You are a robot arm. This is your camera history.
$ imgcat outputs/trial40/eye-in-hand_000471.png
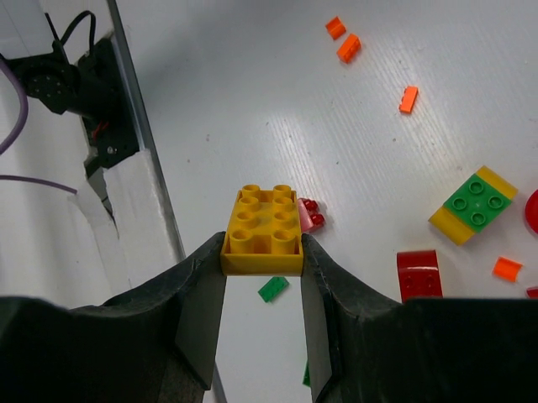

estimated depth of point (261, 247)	5.3 inches
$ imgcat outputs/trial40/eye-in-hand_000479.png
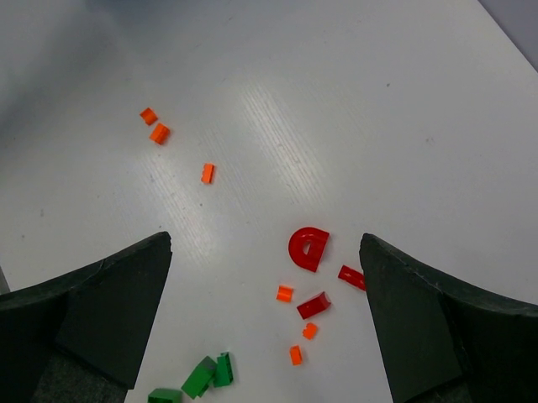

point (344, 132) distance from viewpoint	15.6 inches
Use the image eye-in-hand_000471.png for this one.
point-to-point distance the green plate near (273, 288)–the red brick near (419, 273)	6.0 inches
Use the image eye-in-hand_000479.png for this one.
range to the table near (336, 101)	15.8 inches
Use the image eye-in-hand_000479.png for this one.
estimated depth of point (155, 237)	5.3 inches
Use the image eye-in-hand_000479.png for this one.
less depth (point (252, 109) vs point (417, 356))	point (417, 356)
